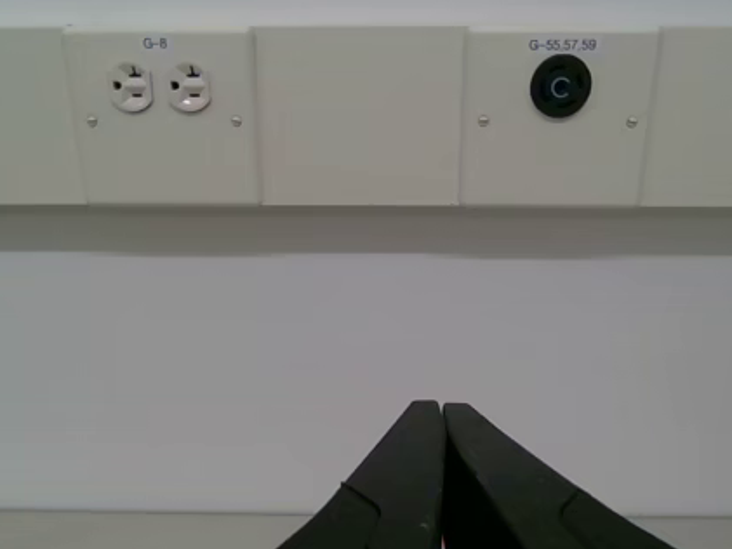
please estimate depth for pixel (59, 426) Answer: approximately 0.592 m
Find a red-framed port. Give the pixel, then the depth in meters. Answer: I don't see the red-framed port anywhere in the frame.
